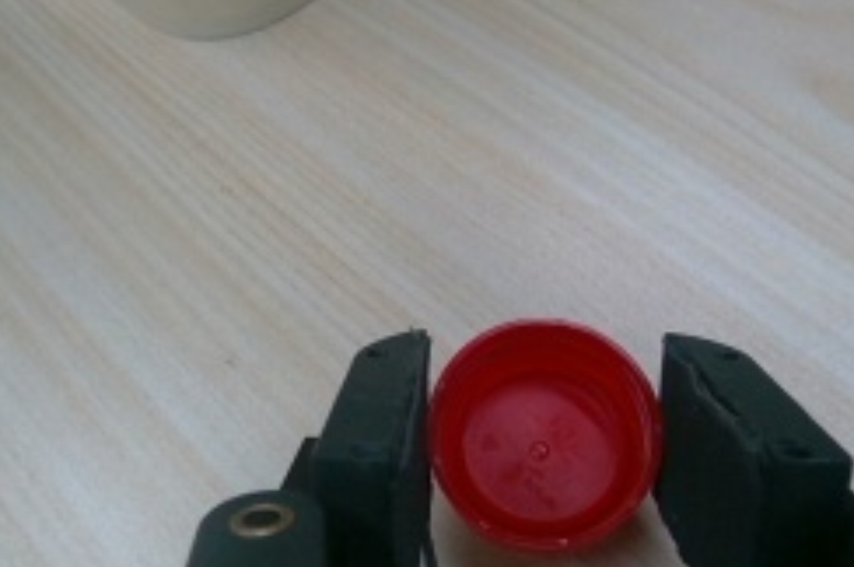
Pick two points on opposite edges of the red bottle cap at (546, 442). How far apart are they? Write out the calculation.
True size ≈ 2.7 cm
Edges: (546, 323), (546, 551)
Size in pixels = 551 − 323 = 228 px
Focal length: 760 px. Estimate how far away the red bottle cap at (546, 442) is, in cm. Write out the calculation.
Depth = focal length × true size / size in pixels = 760 × 2.7 / 228 = 9.0 cm
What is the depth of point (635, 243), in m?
0.139
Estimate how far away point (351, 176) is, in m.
0.151
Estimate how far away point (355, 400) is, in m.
0.081
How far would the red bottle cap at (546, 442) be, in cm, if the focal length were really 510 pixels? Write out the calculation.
Depth = focal length × true size / size in pixels = 510 × 2.7 / 228 = 6.0 cm
